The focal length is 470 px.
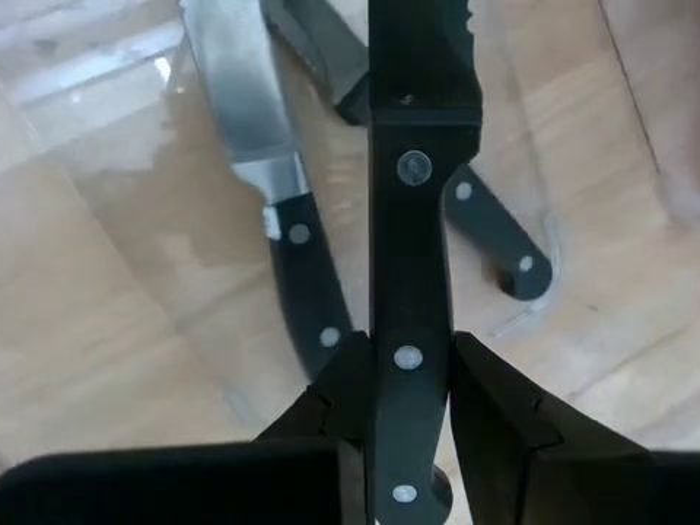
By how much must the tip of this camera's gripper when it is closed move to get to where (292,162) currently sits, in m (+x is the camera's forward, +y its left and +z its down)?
(0.028, 0.031, -0.049)

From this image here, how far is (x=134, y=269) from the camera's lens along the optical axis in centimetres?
15.3

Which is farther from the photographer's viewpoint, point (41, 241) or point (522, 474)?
point (41, 241)

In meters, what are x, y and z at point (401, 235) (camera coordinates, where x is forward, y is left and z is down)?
(0.088, -0.010, -0.005)

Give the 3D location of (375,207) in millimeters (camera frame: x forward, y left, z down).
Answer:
(87, -5, -10)

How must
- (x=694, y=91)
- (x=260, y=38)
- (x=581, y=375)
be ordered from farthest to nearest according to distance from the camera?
(x=581, y=375)
(x=694, y=91)
(x=260, y=38)

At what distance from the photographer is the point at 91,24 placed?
0.13m

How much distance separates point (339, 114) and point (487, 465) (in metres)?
0.12

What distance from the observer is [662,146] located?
19.0cm

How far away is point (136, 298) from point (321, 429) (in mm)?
114

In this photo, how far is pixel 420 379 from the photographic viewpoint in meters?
0.09

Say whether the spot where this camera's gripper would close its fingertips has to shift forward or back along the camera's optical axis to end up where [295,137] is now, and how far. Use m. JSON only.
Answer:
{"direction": "forward", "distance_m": 0.028}

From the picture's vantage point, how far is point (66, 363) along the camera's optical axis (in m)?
0.16

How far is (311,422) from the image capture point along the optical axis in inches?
2.57

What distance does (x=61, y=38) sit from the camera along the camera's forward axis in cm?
13.1

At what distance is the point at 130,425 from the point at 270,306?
65 mm

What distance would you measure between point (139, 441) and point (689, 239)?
0.25 m

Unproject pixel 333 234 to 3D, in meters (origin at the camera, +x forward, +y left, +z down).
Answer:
(0.166, 0.006, -0.010)

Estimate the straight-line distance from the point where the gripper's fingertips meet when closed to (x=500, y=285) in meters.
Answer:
0.09

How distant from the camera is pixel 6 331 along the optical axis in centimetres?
14.9

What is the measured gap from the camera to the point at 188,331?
6.44 inches

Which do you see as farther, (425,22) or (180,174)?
(180,174)

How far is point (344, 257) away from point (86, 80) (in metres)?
0.09

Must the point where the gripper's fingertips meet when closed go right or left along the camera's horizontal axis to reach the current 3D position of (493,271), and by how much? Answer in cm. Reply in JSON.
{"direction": "right", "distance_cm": 4.3}

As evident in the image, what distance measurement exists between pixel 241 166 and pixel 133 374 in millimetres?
83

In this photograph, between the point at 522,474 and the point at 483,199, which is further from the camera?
the point at 483,199

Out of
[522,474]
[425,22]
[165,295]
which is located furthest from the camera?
[165,295]
